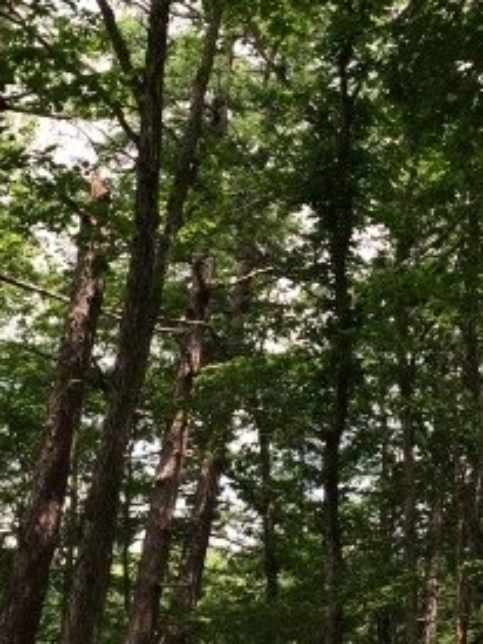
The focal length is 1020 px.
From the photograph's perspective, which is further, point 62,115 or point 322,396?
point 322,396

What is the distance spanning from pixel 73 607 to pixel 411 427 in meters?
14.1

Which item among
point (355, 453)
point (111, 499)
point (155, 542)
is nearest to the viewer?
point (111, 499)

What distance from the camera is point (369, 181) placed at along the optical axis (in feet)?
67.7

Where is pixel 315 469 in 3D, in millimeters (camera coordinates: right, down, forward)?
(1974, 3899, 26876)

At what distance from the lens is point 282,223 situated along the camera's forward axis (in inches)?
860

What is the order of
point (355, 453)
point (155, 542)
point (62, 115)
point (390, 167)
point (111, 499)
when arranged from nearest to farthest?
point (111, 499), point (62, 115), point (155, 542), point (390, 167), point (355, 453)

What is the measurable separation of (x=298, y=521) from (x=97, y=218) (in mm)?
15215

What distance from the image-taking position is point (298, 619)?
72.8 feet

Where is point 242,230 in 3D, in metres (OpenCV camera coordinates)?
(0.04, -1.80, 20.06)

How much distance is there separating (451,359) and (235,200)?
642 cm

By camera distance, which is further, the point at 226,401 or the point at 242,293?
the point at 242,293

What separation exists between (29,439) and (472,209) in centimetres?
1333

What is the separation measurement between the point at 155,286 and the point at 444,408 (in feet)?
34.9

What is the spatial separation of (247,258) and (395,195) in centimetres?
372

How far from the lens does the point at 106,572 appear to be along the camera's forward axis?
9.86 metres

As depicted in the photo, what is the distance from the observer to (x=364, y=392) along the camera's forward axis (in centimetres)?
2101

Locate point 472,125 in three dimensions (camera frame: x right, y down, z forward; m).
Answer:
(2.53, -2.16, 10.88)

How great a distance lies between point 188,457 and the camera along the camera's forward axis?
23.3m

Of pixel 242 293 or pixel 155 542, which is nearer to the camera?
pixel 155 542

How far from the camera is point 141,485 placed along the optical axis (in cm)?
2613

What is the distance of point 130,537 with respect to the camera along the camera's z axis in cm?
2851

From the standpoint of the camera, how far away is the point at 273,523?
28.9 metres
